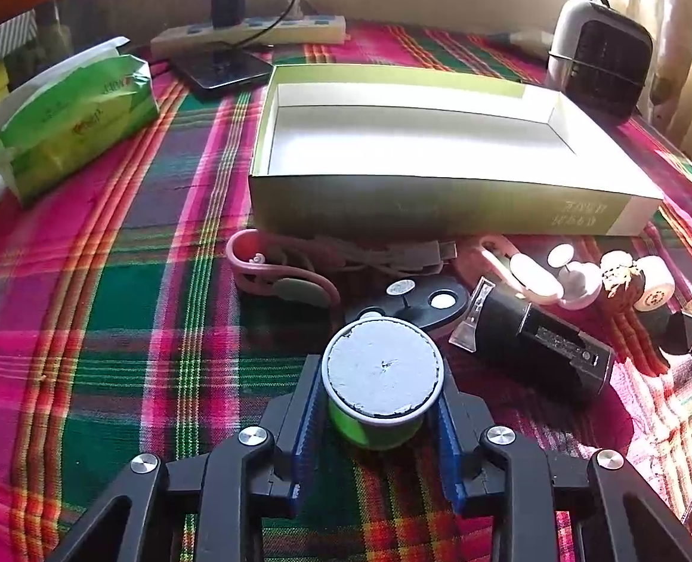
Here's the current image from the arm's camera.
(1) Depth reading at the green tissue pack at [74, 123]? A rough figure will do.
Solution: Roughly 19 cm.
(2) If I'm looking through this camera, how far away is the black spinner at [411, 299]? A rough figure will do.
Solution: Roughly 13 cm.
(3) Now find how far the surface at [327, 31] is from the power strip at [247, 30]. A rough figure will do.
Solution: Roughly 10 cm.
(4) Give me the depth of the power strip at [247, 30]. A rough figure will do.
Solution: Roughly 36 cm.
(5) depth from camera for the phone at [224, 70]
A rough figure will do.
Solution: Roughly 29 cm.
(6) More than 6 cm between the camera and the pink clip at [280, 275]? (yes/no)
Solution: Yes.
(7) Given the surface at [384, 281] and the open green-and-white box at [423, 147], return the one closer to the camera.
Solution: The surface at [384, 281].
